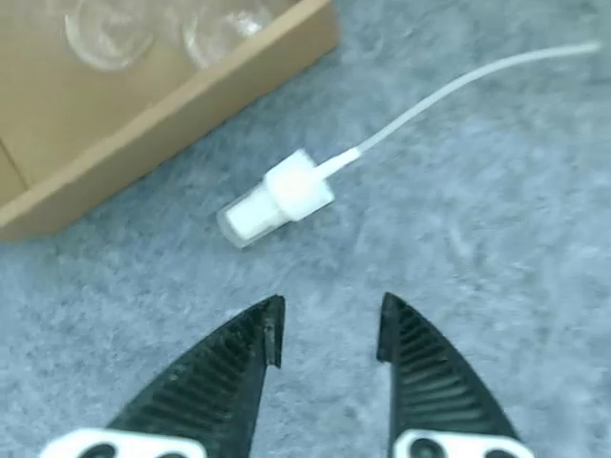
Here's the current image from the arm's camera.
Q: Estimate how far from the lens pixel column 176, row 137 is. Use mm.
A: Around 161 millimeters.
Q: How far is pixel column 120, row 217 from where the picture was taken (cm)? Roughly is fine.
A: Pixel column 120, row 217 sits about 19 centimeters away.
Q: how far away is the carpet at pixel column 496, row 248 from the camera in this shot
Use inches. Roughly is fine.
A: Around 7 inches.
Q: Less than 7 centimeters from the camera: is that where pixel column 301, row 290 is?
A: nope
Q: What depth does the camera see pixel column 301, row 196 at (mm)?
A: 158 millimeters or so.
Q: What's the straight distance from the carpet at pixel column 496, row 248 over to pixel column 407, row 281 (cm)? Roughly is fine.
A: My estimate is 4 centimeters.
